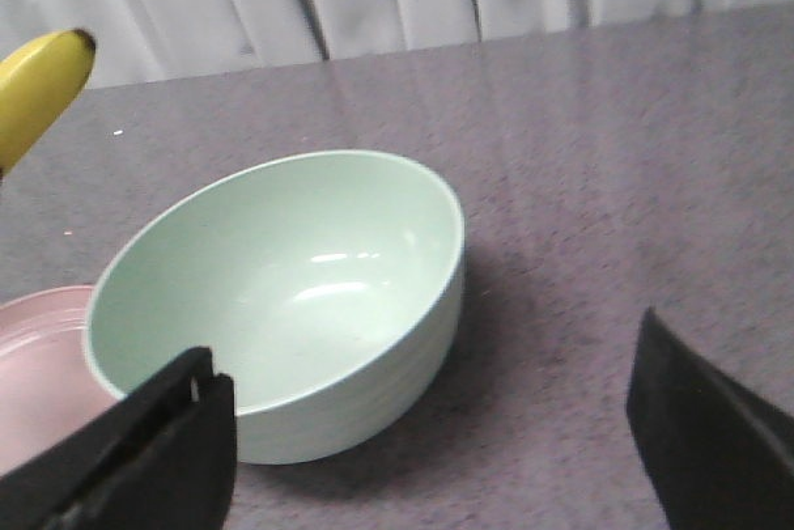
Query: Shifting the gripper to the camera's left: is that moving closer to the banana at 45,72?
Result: Yes
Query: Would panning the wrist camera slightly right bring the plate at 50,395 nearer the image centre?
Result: No
